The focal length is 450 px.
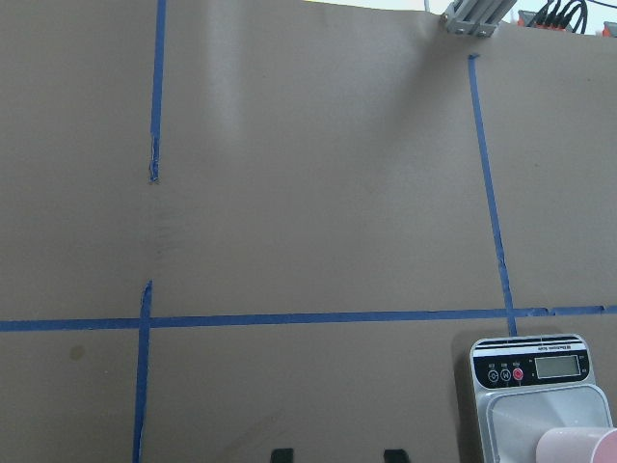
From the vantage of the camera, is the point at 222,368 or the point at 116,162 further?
the point at 116,162

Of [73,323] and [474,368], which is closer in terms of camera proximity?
[73,323]

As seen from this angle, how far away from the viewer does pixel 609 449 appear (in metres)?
0.375

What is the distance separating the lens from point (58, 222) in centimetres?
44.6

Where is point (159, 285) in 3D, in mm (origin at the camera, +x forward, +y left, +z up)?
(450, 150, -51)

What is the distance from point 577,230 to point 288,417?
0.423m

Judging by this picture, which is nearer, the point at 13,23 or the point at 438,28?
the point at 13,23

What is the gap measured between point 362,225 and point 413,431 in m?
0.224

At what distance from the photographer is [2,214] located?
0.438m

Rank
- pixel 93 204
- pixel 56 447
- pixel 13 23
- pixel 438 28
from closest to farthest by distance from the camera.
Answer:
pixel 56 447 < pixel 93 204 < pixel 13 23 < pixel 438 28

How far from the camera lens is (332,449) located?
0.442 metres

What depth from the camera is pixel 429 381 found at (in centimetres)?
47.8

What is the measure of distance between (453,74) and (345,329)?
363 millimetres

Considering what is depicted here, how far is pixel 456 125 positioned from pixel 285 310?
1.047 ft

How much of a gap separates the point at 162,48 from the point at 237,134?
134mm

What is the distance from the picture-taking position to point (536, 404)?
1.517 feet

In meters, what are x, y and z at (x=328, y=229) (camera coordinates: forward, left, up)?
(0.500, -0.022, 0.006)

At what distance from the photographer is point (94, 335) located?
426 millimetres

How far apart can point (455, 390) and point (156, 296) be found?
328 mm

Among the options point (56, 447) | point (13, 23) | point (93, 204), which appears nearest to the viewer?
point (56, 447)

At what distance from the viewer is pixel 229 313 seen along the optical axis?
456 millimetres

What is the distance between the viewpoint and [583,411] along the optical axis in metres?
0.469

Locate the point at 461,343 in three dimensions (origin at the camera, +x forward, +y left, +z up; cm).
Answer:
(49.6, -16.8, -12.1)
